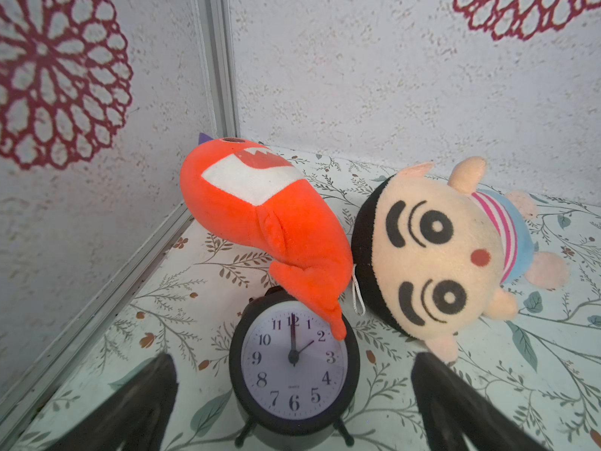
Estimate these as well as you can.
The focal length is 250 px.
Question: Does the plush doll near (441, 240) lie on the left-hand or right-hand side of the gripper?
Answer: Hmm, right.

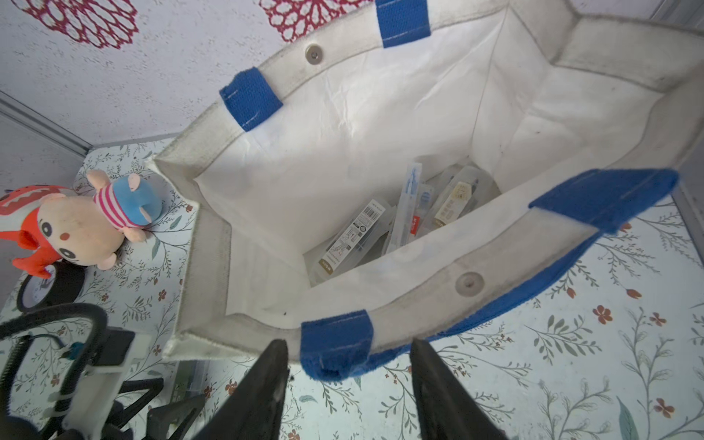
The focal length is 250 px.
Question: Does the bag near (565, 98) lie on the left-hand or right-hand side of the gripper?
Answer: Hmm, right.

